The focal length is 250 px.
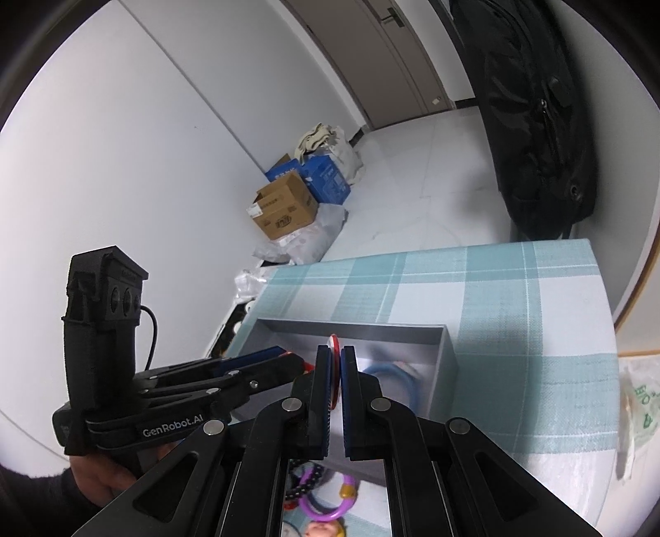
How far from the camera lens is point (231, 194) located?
1.116 meters

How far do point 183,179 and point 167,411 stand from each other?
1151mm

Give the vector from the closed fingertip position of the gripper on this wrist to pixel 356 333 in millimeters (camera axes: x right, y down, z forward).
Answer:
(14, -2, 58)

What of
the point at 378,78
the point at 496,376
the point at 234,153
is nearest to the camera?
the point at 496,376

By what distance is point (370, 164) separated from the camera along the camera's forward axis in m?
1.595

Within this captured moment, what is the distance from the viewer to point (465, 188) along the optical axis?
3.122ft

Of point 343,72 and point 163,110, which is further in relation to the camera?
point 343,72

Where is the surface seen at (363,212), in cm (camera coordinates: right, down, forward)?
(13.7, -36.7, 122.2)

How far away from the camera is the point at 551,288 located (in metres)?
0.160

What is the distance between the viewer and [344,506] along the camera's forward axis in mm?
132

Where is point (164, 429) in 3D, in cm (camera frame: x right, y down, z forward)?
(-7.8, 6.5, 8.3)

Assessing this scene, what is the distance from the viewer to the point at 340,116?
189.4cm

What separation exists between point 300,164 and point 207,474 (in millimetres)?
1299

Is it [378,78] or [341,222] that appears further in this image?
[378,78]

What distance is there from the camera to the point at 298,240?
1.102 meters

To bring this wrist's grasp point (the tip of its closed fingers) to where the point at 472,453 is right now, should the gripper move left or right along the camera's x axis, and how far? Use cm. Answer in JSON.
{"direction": "right", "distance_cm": 3.7}

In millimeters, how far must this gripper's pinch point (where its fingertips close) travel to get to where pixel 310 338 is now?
104

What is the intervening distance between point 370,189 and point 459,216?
621 millimetres

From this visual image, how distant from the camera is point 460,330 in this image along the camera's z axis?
0.633 feet

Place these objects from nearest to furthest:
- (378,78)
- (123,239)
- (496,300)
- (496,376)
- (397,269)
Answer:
(496,376) < (496,300) < (397,269) < (123,239) < (378,78)

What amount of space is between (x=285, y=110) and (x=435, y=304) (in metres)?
1.717

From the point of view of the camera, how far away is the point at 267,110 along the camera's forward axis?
4.148 ft

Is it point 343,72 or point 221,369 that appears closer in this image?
point 221,369

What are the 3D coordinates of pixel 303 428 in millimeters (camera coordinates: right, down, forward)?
(-10, 45, 72)

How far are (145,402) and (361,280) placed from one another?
0.817 ft

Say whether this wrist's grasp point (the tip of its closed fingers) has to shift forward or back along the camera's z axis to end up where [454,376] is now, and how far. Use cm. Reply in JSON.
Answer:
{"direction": "forward", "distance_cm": 3.2}

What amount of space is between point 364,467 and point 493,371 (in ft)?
0.378
